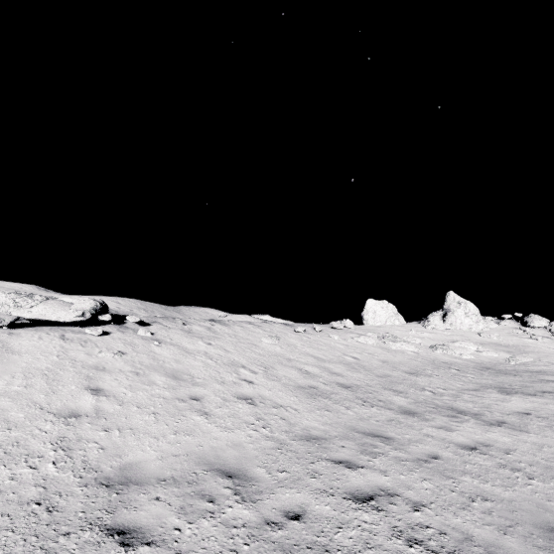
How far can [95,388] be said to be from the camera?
7630mm

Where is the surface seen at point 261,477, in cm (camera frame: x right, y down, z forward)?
(-27, 362, 566)

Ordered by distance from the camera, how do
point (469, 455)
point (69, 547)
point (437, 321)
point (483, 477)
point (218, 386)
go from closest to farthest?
point (69, 547)
point (483, 477)
point (469, 455)
point (218, 386)
point (437, 321)

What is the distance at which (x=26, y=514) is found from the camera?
164 inches

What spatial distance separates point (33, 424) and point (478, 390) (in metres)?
14.1

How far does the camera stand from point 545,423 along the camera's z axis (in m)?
9.55

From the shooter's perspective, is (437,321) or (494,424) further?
(437,321)

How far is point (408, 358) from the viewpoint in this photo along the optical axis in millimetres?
15368

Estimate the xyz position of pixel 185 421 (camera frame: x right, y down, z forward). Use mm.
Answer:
(-2067, 3293, 7164)

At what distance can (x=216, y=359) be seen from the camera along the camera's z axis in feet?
36.5

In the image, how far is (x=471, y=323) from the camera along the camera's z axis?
21.3m

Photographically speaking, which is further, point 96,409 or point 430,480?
point 96,409

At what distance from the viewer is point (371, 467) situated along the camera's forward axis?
642 cm

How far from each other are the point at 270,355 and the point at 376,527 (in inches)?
332

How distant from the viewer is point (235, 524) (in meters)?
4.48

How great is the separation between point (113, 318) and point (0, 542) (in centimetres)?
1087

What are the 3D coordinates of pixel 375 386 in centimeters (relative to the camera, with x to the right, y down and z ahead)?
(368, 414, 1169)

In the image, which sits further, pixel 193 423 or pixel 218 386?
pixel 218 386

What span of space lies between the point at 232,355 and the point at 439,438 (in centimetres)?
710

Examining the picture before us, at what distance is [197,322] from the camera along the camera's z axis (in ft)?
52.7

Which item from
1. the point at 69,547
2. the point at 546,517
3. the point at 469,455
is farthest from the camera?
the point at 469,455

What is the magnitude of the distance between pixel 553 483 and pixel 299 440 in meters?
5.35

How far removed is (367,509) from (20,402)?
691cm
